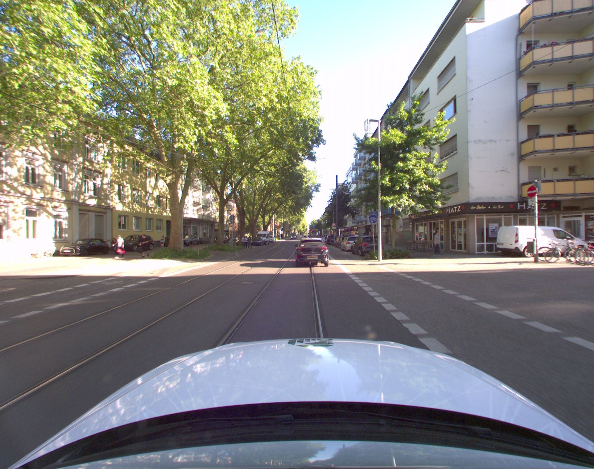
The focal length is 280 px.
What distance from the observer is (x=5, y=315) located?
20.3 ft

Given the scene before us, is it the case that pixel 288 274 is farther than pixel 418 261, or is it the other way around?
pixel 418 261

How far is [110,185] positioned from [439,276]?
33434 mm

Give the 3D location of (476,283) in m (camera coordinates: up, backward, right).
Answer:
(-1.42, -7.92, 5.32)

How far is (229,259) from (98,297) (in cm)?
1217

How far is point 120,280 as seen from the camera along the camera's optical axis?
1080 centimetres

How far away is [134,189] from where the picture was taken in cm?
3490

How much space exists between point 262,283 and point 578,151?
20.7 meters

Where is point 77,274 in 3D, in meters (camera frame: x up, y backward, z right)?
(-1.84, -13.27, -10.19)

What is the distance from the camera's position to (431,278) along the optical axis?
912 cm

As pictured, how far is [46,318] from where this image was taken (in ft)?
19.1

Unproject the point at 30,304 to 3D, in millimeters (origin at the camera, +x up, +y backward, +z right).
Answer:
(-1759, -7257, -6736)

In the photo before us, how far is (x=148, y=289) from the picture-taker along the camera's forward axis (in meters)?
8.65

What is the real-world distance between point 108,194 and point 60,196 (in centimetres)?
572

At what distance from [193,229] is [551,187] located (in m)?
51.8

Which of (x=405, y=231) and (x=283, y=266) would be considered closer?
(x=283, y=266)

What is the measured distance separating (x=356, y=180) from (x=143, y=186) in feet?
124

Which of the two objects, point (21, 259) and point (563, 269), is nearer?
point (563, 269)

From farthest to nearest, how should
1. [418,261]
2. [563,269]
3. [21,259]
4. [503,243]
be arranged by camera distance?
[21,259] → [503,243] → [418,261] → [563,269]

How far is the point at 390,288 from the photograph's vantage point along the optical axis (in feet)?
25.0

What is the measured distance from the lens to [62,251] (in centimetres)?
2292

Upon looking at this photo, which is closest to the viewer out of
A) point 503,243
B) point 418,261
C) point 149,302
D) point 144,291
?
point 149,302

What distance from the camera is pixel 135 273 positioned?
1304 centimetres
